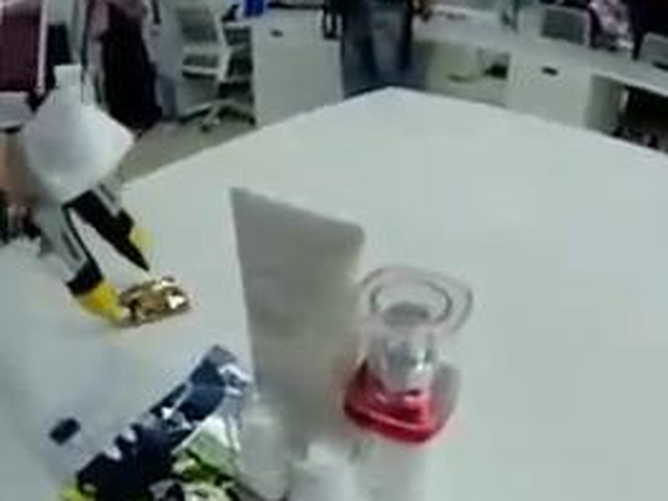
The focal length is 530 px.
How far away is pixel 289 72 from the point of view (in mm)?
3011

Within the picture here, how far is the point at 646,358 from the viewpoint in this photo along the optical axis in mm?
387

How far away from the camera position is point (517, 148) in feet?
2.850

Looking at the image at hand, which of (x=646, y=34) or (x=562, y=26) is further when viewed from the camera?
(x=562, y=26)

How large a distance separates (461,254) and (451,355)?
6.52 inches

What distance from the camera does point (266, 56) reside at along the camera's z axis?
3056 millimetres

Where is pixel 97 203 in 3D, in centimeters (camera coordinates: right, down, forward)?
(-20.4, -4.7, 43.0)

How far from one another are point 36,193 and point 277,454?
279 mm

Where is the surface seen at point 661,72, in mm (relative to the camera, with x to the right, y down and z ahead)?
(1892, -1152, 2611)

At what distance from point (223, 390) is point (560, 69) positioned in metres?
2.272

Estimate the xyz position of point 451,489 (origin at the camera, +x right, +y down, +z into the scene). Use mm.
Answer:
(70, 140, 285)

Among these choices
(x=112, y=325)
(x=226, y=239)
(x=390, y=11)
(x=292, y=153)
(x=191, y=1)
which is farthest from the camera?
(x=191, y=1)

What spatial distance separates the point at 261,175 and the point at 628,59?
3199mm

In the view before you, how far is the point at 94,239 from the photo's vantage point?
585 millimetres

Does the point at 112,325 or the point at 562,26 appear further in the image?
the point at 562,26

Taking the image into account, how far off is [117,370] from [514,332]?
1.056 feet

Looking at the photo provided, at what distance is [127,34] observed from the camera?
3.428 metres

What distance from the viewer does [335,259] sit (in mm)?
180

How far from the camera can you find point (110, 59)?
3425 mm

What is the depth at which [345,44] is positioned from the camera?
2441mm

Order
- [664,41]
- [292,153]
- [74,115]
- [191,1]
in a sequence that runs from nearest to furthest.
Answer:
1. [74,115]
2. [292,153]
3. [664,41]
4. [191,1]

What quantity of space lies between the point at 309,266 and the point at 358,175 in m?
0.550
